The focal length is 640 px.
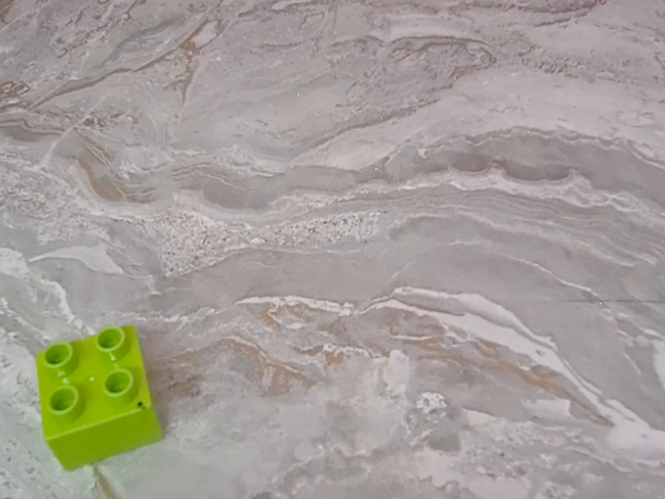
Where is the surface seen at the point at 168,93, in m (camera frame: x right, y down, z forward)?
(-0.083, -0.072, 0.330)

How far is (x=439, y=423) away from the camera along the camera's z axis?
0.679 ft

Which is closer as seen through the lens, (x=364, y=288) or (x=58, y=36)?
(x=364, y=288)

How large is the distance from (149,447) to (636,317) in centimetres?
17.6

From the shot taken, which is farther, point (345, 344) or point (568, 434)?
point (345, 344)

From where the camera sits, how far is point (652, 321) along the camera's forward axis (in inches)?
9.26

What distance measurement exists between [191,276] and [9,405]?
0.255ft

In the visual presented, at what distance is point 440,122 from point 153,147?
0.135 meters

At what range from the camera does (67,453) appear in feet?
0.615

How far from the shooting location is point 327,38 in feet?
1.191

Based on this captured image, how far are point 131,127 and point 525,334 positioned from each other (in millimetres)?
200

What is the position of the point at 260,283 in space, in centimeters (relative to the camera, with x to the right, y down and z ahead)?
(-2.8, 1.3, 24.6)

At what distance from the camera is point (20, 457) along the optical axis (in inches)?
7.73

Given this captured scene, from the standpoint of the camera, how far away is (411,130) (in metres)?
0.309

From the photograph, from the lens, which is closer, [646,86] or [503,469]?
[503,469]

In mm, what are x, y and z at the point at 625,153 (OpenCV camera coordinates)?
(129, -38, 298)

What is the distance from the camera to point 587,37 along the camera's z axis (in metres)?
0.364

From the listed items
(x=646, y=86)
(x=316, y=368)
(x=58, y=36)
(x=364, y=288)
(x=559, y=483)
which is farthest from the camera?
(x=58, y=36)

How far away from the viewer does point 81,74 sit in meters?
0.342

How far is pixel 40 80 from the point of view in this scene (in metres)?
0.337

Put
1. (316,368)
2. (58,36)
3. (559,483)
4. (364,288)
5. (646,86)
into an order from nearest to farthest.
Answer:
(559,483) < (316,368) < (364,288) < (646,86) < (58,36)

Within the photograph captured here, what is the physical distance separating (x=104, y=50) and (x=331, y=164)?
0.155m

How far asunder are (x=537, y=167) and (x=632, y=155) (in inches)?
1.74
